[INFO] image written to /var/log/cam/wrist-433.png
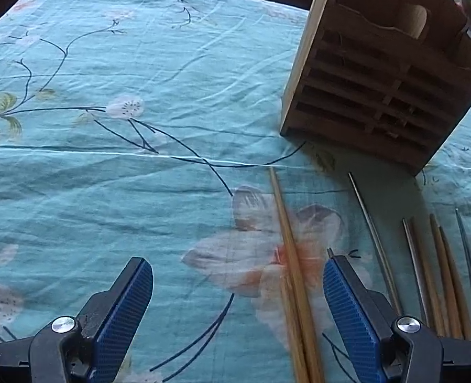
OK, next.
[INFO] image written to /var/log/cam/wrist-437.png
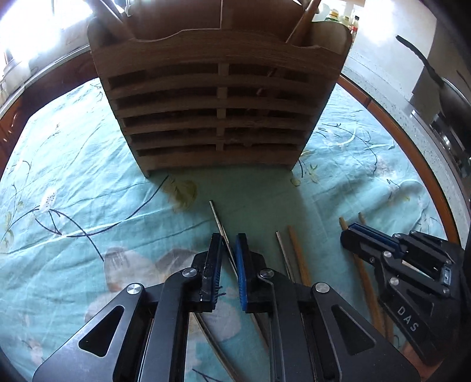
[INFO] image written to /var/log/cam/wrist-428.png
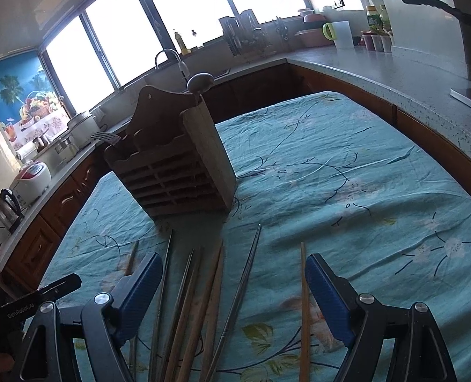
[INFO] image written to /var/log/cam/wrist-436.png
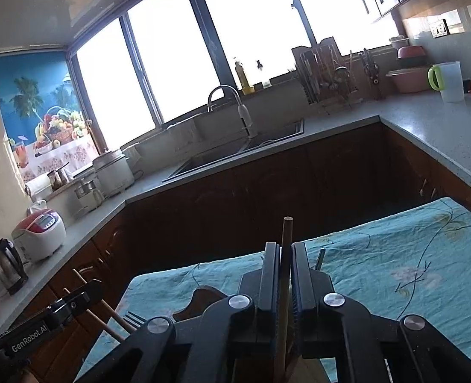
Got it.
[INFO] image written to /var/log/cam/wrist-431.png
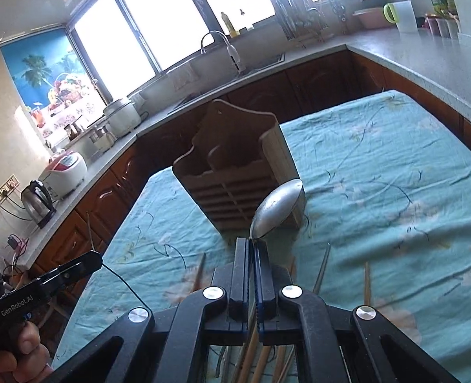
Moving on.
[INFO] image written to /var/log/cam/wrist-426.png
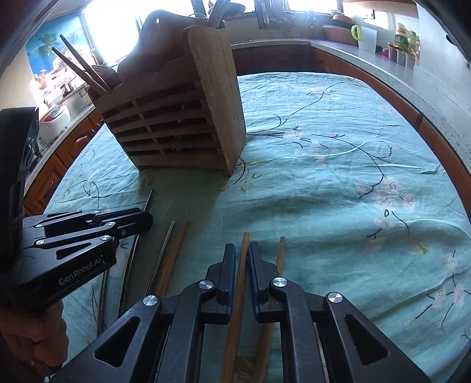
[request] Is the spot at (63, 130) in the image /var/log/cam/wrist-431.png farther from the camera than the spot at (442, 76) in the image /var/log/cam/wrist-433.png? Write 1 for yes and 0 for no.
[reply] 1
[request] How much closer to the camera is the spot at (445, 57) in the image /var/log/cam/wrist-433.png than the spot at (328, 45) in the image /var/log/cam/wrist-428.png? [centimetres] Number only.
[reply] 92.5
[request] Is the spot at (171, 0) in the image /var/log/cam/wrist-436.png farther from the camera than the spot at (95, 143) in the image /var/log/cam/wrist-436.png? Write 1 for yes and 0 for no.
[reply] 0
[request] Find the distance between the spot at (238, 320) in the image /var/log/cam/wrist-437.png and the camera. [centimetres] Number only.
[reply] 9.8
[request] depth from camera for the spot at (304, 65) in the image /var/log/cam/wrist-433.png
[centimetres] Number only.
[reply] 21.4
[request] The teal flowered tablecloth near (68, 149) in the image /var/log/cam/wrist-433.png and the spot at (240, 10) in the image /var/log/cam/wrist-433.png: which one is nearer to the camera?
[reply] teal flowered tablecloth near (68, 149) in the image /var/log/cam/wrist-433.png
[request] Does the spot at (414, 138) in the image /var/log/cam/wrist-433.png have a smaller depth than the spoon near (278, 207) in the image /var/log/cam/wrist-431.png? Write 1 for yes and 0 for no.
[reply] 0
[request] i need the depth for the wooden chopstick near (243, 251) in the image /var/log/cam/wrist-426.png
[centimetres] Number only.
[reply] 12.7
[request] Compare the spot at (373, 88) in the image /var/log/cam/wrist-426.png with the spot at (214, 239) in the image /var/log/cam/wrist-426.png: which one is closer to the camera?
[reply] spot at (214, 239) in the image /var/log/cam/wrist-426.png
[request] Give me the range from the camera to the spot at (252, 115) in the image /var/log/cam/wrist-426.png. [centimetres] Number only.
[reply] 23.8
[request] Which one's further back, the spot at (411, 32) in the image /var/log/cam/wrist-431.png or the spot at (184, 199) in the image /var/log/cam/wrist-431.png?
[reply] spot at (411, 32) in the image /var/log/cam/wrist-431.png
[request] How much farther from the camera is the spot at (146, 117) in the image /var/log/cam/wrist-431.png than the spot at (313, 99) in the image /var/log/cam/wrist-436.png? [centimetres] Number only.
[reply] 67.3
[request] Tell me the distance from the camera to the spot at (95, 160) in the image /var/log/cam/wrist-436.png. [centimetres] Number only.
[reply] 174.5
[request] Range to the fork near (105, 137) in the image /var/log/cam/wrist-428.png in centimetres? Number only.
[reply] 26.6
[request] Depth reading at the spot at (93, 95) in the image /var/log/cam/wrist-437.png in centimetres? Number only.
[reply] 23.7
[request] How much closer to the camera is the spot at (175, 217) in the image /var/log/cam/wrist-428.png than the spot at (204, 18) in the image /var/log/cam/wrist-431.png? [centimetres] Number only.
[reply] 128.3
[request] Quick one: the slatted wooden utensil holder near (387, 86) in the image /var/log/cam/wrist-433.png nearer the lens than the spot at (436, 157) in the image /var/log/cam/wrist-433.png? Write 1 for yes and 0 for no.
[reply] 1
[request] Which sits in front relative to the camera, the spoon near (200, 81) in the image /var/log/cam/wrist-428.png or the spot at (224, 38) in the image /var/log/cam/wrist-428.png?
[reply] spoon near (200, 81) in the image /var/log/cam/wrist-428.png
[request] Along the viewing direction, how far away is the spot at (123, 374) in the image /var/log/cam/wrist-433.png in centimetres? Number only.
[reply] 12.9
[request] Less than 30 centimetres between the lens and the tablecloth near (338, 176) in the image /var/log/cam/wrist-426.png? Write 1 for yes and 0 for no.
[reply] 1
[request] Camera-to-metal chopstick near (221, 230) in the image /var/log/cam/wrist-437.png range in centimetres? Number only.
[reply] 13.0
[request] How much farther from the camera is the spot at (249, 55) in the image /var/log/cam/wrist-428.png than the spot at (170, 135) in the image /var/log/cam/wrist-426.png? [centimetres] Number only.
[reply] 119.1
